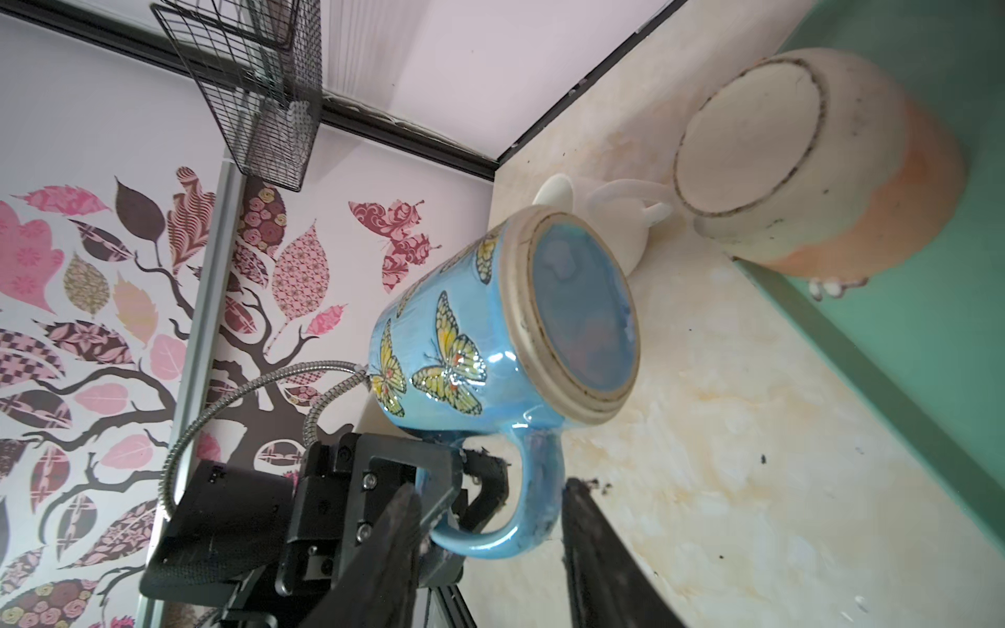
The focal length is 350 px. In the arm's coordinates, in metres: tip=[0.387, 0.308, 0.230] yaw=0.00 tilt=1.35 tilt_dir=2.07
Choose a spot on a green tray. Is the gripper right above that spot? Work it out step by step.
Green tray: pixel (888, 330)
Where the gripper would land: (875, 510)
Error right in the picture ≈ 0.042 m
Error up in the picture ≈ 0.072 m
Picture right, in the arm's axes = (cos(yaw), sin(yaw)) = (cos(0.00), sin(0.00)) = (1.000, 0.000)
Picture up, in the arm's axes = (-sin(yaw), cos(yaw)) = (0.000, 1.000)
Move = error right × picture right + error up × picture up = 0.042 × (1.000, 0.000) + 0.072 × (0.000, 1.000) = (0.042, 0.072) m
New position = tip + move = (0.387, 0.308) + (0.042, 0.072) = (0.429, 0.380) m
Length of the move = √(0.042² + 0.072²) = 0.083 m
Lined up (within 0.02 m)? 0.083 ≥ 0.02, so no
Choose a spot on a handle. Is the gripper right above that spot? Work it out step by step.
Handle: pixel (525, 530)
Where the gripper would land: (875, 510)
Error right in the picture ≈ -0.020 m
Error up in the picture ≈ -0.007 m
Picture right, in the arm's axes = (cos(yaw), sin(yaw)) = (cos(0.00), sin(0.00)) = (1.000, 0.000)
Picture up, in the arm's axes = (-sin(yaw), cos(yaw)) = (0.000, 1.000)
Move = error right × picture right + error up × picture up = -0.020 × (1.000, 0.000) + (-0.007) × (0.000, 1.000) = (-0.020, -0.007) m
New position = tip + move = (0.387, 0.308) + (-0.020, -0.007) = (0.367, 0.301) m
Length of the move = √((-0.020)² + (-0.007)²) = 0.021 m
Lined up (within 0.02 m)? 0.021 ≥ 0.02, so no
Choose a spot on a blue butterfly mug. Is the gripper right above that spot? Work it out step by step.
Blue butterfly mug: pixel (504, 347)
Where the gripper would land: (875, 510)
Error right in the picture ≈ 0.008 m, ignoring height (the point only appears left of the landing spot because of the viewpoint)
Error up in the picture ≈ 0.038 m
Picture right, in the arm's axes = (cos(yaw), sin(yaw)) = (cos(0.00), sin(0.00)) = (1.000, 0.000)
Picture up, in the arm's axes = (-sin(yaw), cos(yaw)) = (0.000, 1.000)
Move = error right × picture right + error up × picture up = 0.008 × (1.000, 0.000) + 0.038 × (0.000, 1.000) = (0.008, 0.038) m
New position = tip + move = (0.387, 0.308) + (0.008, 0.038) = (0.395, 0.346) m
Length of the move = √(0.008² + 0.038²) = 0.039 m
Lined up (within 0.02 m)? 0.039 ≥ 0.02, so no
